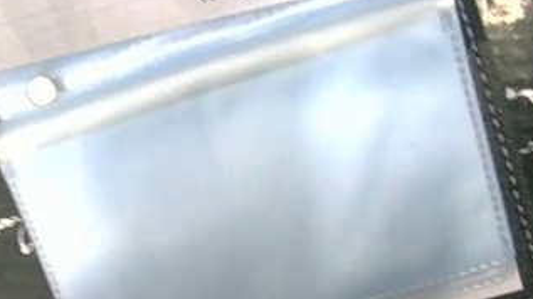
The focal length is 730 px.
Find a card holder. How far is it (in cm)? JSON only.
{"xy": [251, 160], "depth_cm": 14.9}
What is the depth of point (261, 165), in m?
0.149
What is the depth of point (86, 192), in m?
0.158
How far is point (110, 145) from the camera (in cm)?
15.4
